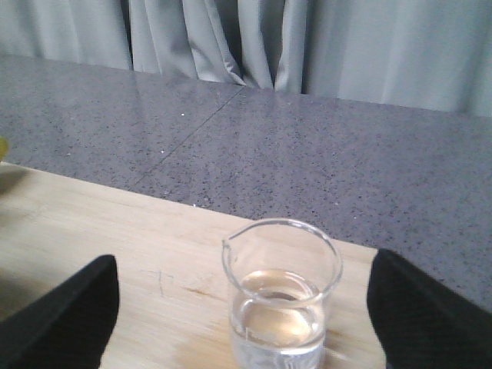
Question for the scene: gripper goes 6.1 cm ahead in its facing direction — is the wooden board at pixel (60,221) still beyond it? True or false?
True
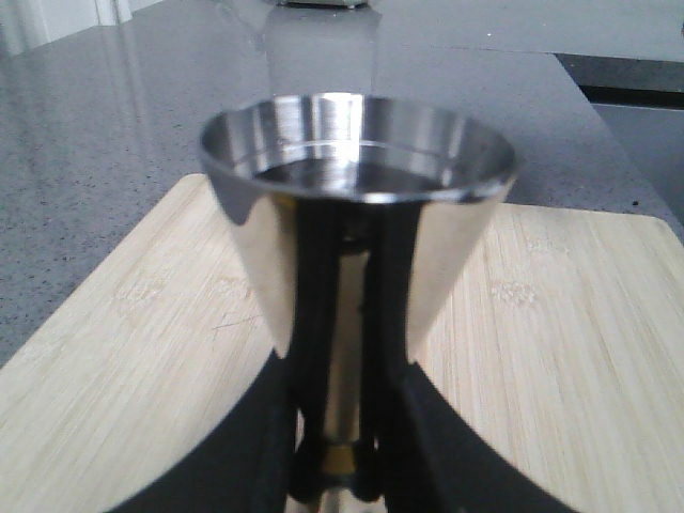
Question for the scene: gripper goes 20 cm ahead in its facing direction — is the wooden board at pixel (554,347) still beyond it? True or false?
False
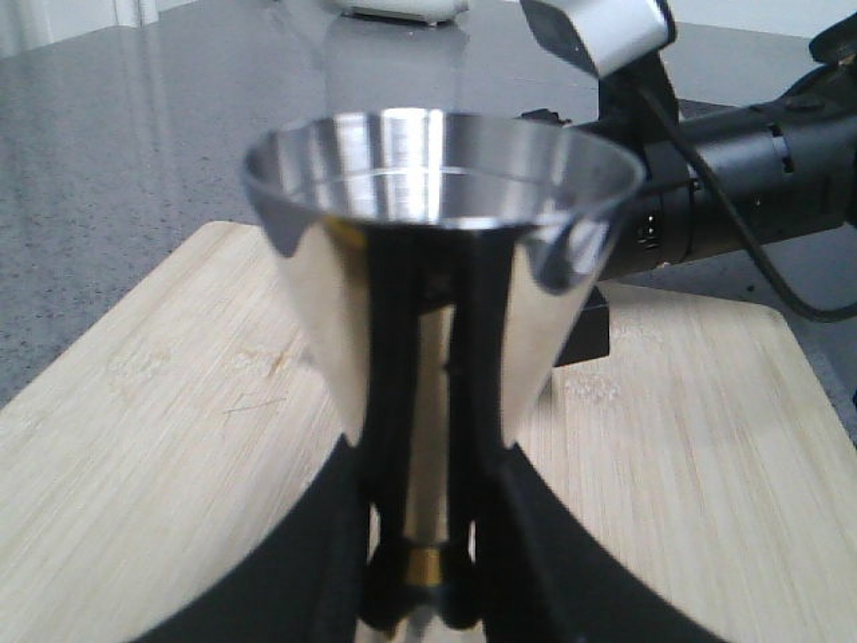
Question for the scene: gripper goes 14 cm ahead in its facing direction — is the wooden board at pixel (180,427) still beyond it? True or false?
False
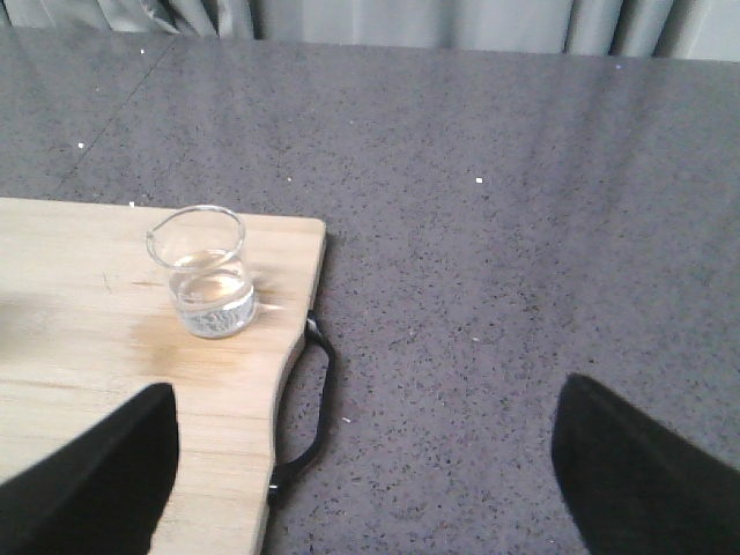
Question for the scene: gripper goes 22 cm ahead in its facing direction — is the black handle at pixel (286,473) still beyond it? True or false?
False
